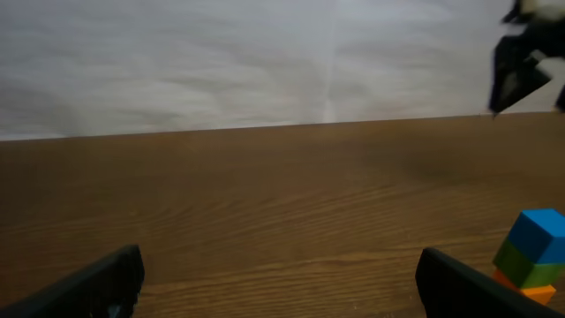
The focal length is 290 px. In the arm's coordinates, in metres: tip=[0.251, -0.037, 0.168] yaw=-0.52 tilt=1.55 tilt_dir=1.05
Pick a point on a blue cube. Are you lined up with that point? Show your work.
Blue cube: at (540, 233)
Where the gripper would land, going straight down: below the image
Error right in the image ≈ 0.184 m
Error up in the image ≈ 0.097 m
Image right, in the arm's axes = (cos(yaw), sin(yaw)) = (cos(-0.52), sin(-0.52)) = (0.868, -0.497)
Image up, in the arm's axes = (-sin(yaw), cos(yaw)) = (0.497, 0.868)
Move = error right × image right + error up × image up = 0.184 × (0.868, -0.497) + 0.097 × (0.497, 0.868) = (0.208, -0.007) m
Goal = tip + move = (0.251, -0.037) + (0.208, -0.007) = (0.459, -0.044) m
Distance to move = √(0.208² + (-0.007)²) = 0.208 m
Lined up (within 0.02 m)? 0.208 ≥ 0.02, so no
